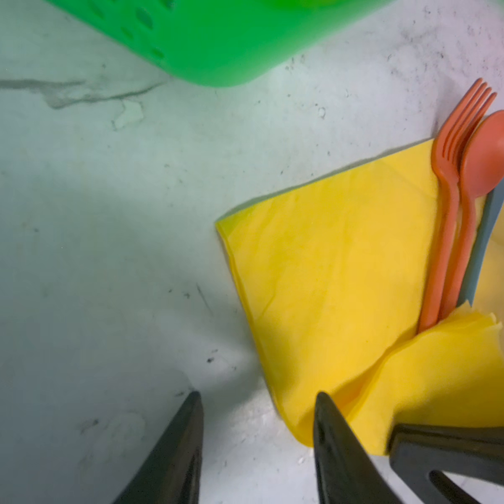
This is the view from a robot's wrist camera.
In this wrist-camera shot, is the slim orange plastic spoon at (489,148) to the right or the left of the bright yellow thin paper napkin at (337,270)?
right
Suppose the gripper slides to the right. Is it moving toward the slim orange plastic fork at (448,183)?
yes
For reaching the bright yellow thin paper napkin at (337,270), does the slim orange plastic spoon at (489,148) go up or down in the picture?
down
Moving 0.2 meters along the pointing direction, do the gripper's fingertips overshoot the slim orange plastic spoon at (489,148)?
yes
In the photo, compared with the slim orange plastic fork at (448,183), is the bright yellow thin paper napkin at (337,270) down or up?
down
